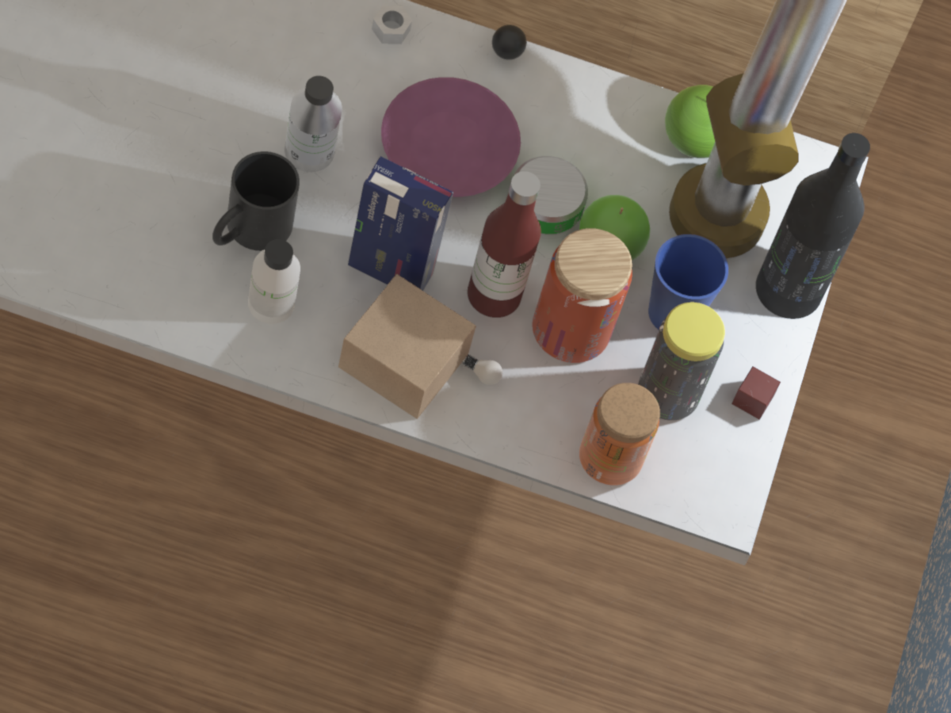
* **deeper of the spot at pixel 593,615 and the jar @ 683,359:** the spot at pixel 593,615
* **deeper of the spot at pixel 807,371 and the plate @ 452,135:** the spot at pixel 807,371
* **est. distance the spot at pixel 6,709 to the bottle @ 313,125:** 88 cm
